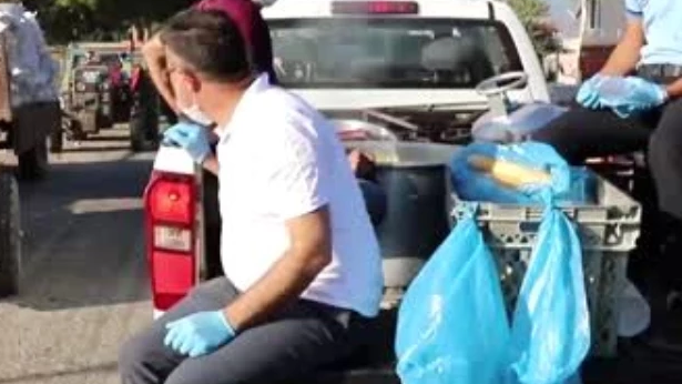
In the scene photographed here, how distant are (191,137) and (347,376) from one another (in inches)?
42.8

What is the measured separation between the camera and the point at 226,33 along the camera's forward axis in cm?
345

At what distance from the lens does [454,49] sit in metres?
6.72

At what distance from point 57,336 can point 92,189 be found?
6928 millimetres

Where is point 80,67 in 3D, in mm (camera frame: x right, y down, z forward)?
(-4649, -2228, 21028)

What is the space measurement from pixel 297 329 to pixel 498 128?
172 centimetres

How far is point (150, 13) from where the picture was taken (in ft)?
137

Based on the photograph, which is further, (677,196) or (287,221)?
(677,196)

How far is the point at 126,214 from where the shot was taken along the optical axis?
1138 cm

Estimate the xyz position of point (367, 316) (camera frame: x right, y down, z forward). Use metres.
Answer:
(0.08, 0.38, 3.65)

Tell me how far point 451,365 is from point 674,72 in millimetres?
1753

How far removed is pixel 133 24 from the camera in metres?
40.9

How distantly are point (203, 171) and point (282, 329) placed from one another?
1059 millimetres

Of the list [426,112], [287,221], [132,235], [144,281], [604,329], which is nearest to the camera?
[287,221]

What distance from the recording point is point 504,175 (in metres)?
4.14

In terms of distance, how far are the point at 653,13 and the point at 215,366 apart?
250 centimetres

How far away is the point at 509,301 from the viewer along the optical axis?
3.76 m

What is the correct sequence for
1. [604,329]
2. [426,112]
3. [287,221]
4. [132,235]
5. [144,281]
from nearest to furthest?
1. [287,221]
2. [604,329]
3. [426,112]
4. [144,281]
5. [132,235]

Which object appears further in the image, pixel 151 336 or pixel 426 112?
pixel 426 112

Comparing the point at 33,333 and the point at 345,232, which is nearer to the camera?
the point at 345,232

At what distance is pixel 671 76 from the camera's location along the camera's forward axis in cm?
468

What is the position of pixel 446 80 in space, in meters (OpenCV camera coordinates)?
(0.58, -0.62, 6.69)

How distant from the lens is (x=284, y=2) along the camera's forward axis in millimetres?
6438
